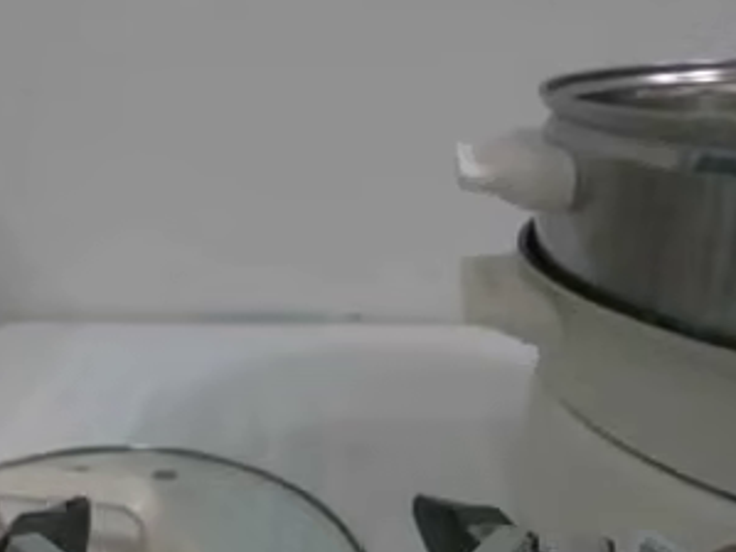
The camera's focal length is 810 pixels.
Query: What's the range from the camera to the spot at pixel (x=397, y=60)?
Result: about 25.9 in
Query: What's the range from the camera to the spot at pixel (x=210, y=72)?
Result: about 25.7 in
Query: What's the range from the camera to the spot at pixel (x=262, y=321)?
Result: about 28.3 in
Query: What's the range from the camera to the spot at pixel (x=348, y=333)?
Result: about 27.4 in
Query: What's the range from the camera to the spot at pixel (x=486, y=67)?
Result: about 26.0 in
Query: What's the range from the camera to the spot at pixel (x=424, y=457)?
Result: about 19.9 in
